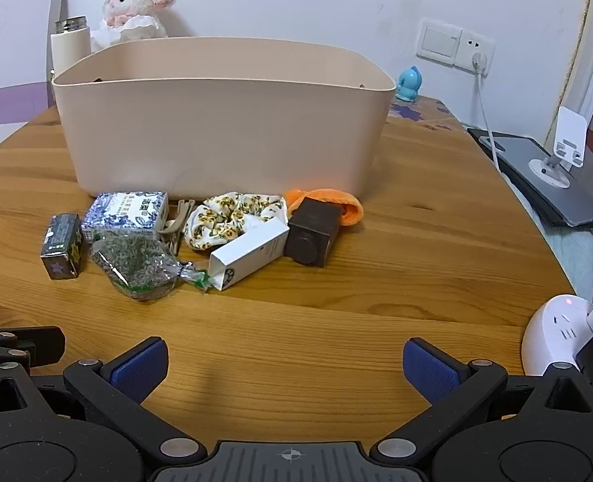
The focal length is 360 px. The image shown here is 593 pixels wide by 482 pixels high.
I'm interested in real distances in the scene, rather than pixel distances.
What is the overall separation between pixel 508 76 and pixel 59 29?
2.876 ft

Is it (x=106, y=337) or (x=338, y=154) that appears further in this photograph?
(x=338, y=154)

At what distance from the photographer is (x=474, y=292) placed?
0.273m

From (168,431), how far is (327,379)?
0.154 metres

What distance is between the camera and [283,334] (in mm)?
224

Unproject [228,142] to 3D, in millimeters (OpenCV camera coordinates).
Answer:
(-51, -75, 271)

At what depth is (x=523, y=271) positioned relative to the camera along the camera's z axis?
0.303 m

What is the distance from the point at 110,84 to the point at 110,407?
24.0cm

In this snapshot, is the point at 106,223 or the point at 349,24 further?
the point at 349,24

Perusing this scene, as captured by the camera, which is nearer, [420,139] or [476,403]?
[476,403]

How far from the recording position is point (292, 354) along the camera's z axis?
213 mm

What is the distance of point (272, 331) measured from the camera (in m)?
0.224

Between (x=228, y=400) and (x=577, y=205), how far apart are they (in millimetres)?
684

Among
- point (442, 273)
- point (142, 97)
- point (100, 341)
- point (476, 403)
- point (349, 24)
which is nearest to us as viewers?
point (476, 403)

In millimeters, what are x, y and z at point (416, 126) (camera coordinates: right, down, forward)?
(195, -186, 557)

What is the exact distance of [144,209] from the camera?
0.876 ft

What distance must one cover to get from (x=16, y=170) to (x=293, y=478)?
0.463 m

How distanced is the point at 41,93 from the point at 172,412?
796mm

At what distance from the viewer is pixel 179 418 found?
0.171 metres

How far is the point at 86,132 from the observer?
252mm

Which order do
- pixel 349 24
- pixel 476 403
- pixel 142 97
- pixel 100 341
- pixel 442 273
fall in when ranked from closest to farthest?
1. pixel 476 403
2. pixel 100 341
3. pixel 142 97
4. pixel 442 273
5. pixel 349 24

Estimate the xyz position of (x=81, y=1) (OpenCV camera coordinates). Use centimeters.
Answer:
(-48.1, -54.8, 59.3)

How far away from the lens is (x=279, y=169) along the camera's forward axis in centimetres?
29.2
